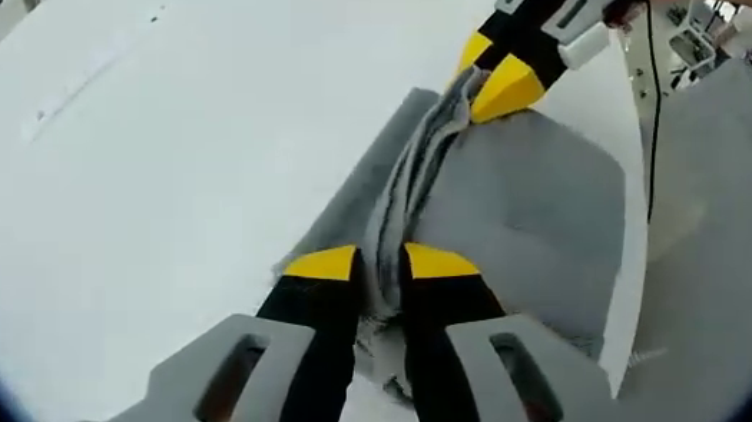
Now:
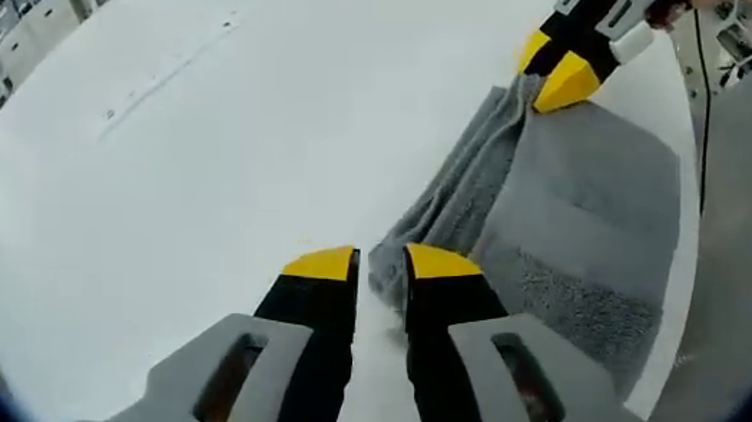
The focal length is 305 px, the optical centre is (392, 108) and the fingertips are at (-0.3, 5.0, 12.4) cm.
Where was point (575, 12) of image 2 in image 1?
[519, 10]
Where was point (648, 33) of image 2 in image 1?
[604, 36]
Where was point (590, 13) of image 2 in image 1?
[537, 11]
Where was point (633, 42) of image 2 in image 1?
[587, 45]
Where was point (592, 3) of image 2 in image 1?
[539, 0]
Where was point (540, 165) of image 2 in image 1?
[472, 182]
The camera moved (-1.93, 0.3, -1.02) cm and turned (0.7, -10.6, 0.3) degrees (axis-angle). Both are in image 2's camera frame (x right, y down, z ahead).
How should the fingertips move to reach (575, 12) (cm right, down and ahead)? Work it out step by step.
Same point in image 1: (519, 10)
Lens distortion: too large to triangulate
Depth by eye: about 19.1 cm
Right of the camera: about 13.8 cm
Down from the camera: about -7.3 cm
Offset = (right, down, depth) - fingertips = (13.8, -7.3, 19.1) - (-0.3, 5.0, 12.4) = (14.1, -12.3, 6.7) cm
Between the fingers? no
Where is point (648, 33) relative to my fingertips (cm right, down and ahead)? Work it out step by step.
Same point in image 1: (604, 36)
Lens distortion: too large to triangulate
Depth by eye: about 13.5 cm
Right of the camera: about 16.0 cm
Down from the camera: about -4.7 cm
Offset = (right, down, depth) - fingertips = (16.0, -4.7, 13.5) - (-0.3, 5.0, 12.4) = (16.3, -9.7, 1.1) cm
Between the fingers? no
